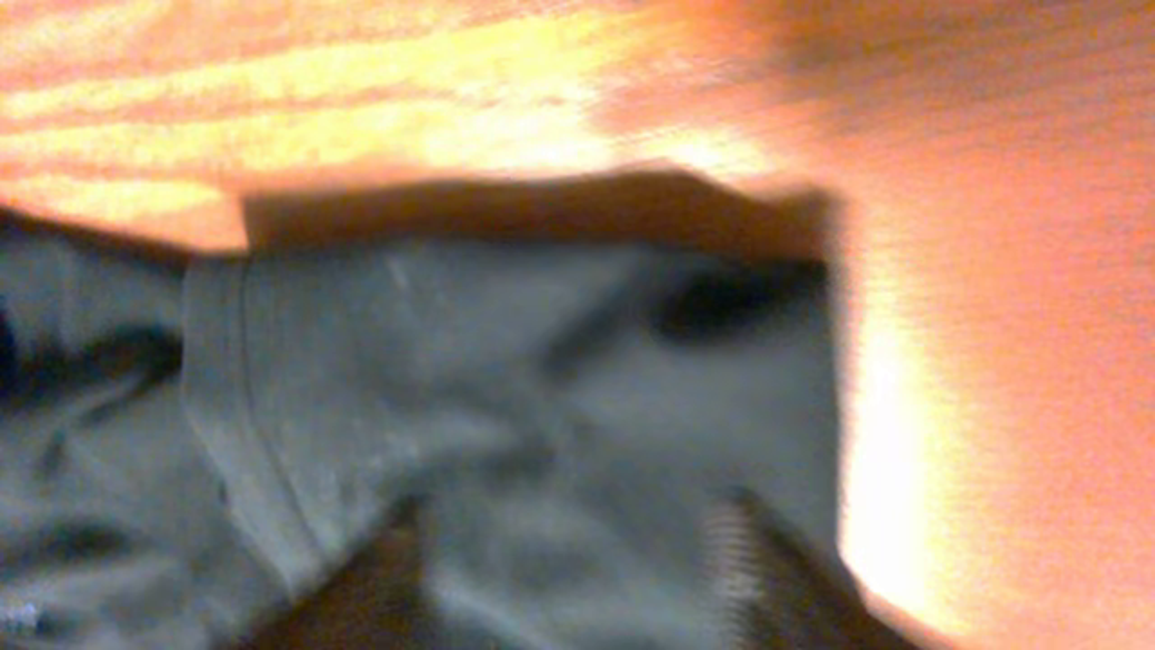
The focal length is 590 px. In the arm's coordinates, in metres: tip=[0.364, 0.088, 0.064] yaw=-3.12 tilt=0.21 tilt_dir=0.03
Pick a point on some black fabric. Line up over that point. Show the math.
Black fabric: pixel (554, 387)
Going straight down, the gripper lands at: (619, 372)
Gap right in the image ~ -0.016 m
Gap up in the image ~ -0.007 m
Image right, in the arm's axes = (cos(yaw), sin(yaw)) = (cos(-3.12), sin(-3.12)) = (-1.000, -0.022)
Image up, in the arm's axes = (-sin(yaw), cos(yaw)) = (0.022, -1.000)
Move = gap right * image right + gap up * image up = -0.016 * (-1.000, -0.022) + (-0.007) * (0.022, -1.000) = (0.016, 0.007) m
Target = tip + move = (0.364, 0.088) + (0.016, 0.007) = (0.380, 0.095) m
Distance to move = sqrt(0.016**2 + 0.007**2) = 0.017 m
Lined up to begin with (within 0.02 m)? 0.017 < 0.02, so yes
